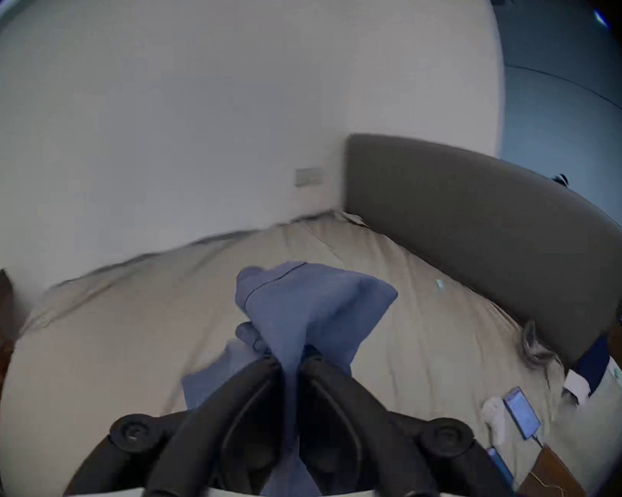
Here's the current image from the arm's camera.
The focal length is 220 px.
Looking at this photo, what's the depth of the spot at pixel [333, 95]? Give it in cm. 103.9 centimetres
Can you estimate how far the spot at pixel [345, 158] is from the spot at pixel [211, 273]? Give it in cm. 92.7 centimetres
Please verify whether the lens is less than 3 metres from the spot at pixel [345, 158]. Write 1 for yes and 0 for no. 1
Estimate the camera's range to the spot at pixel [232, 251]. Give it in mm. 951 millimetres
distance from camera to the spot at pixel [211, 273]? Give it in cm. 80.0 centimetres
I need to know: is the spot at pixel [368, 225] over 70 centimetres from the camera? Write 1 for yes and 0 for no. 1
